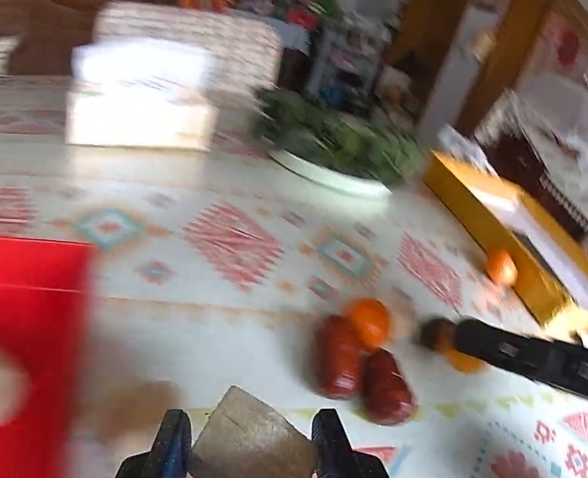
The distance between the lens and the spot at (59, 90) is 0.50 metres.
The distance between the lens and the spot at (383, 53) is 3.75 metres.
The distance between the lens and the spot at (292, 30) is 2.66 metres.
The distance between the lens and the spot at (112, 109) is 0.35 metres.
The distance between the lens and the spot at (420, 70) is 3.40 metres.
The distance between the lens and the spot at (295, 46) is 2.73 metres.
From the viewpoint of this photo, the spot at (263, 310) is 0.25 metres away.
